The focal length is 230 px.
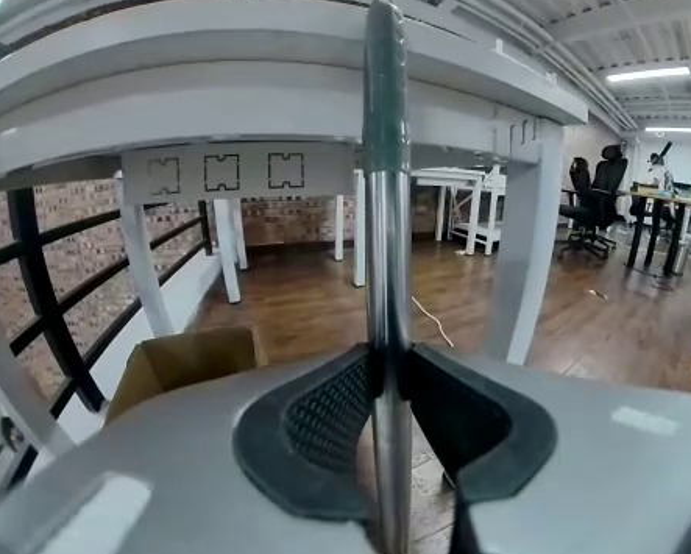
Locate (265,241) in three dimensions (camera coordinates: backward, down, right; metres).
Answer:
(-1.914, -0.281, -0.658)

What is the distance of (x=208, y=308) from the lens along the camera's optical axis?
118.8 centimetres

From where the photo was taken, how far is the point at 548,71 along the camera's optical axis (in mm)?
1692

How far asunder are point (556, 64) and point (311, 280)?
156.42 inches

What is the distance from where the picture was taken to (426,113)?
0.136m

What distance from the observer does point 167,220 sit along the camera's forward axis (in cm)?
168.5

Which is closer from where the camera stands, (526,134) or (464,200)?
(526,134)

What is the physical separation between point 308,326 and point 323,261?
81.4 cm

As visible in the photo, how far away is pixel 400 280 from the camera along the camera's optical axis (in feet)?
0.316

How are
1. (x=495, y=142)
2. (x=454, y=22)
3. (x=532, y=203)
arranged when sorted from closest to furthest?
(x=495, y=142) → (x=532, y=203) → (x=454, y=22)

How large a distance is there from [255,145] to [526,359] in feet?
3.565

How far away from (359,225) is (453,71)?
3.781ft

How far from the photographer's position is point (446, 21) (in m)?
1.338

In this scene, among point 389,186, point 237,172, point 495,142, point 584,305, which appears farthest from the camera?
point 584,305

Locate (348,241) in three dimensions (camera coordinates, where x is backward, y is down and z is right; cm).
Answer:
(-207.9, -31.7, 2.4)

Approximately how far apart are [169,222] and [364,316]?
5.644 feet

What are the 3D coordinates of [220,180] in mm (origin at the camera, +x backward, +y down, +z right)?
(-417, -178, -248)

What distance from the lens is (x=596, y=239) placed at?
5.555ft

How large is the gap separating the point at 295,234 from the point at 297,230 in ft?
0.137

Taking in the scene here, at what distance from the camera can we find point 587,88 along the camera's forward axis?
1.695 metres

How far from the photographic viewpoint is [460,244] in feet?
6.849

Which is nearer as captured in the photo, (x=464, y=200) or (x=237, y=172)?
(x=237, y=172)

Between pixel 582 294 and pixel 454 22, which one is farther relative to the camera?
pixel 454 22
